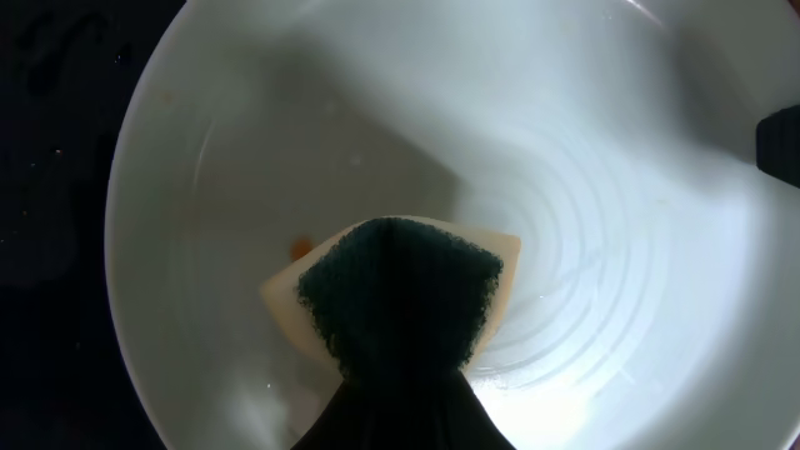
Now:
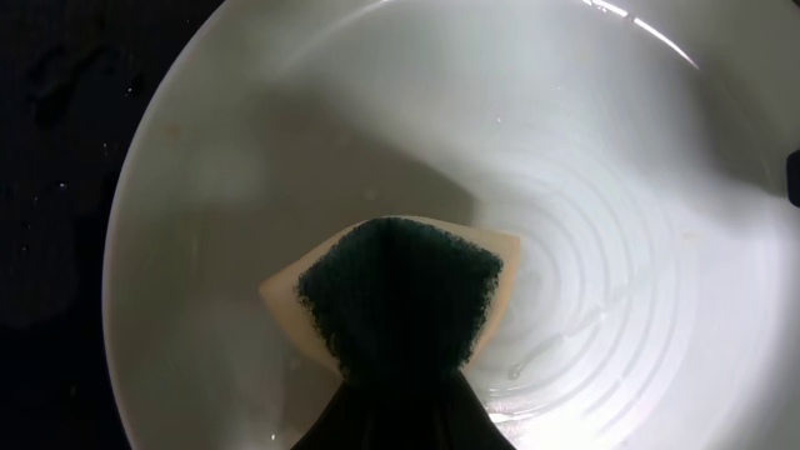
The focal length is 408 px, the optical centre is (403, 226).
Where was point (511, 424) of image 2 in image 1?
[489, 375]
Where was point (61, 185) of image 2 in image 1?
[57, 152]
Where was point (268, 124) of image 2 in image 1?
[255, 91]
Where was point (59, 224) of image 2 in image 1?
[56, 189]
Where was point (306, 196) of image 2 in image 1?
[294, 161]
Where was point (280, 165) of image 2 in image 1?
[268, 131]
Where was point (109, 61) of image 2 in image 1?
[97, 29]
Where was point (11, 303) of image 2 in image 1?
[15, 263]
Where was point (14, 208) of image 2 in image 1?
[12, 173]
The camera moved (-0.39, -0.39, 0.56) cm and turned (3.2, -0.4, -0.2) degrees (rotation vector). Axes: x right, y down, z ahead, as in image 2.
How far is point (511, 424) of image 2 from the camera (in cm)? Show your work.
In image 1: (489, 375)
Lens distortion: small
With the camera's turn undone = (489, 375) rotated by (-3.2, 0.4, 0.2) degrees = (493, 402)
Shift in y = 402 - 424 = -22 px
Pixels from centre = 402 - 226 = 176 px
Depth = (focal length × move down - pixels from centre × move ahead) / shift = (408 × (-0.39) - 176 × 0.56) / (-22) = (-159.12 - 98.56) / (-22) = -257.68 / (-22) = 11.7 cm
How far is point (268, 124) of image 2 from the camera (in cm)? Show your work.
In image 1: (255, 91)
Lens distortion: small
With the camera's turn undone = (255, 91) rotated by (-3.2, 0.4, 0.2) degrees = (261, 116)
Shift in y = 116 - 124 = -8 px, too small to triangulate
Depth ≈ 10.4 cm
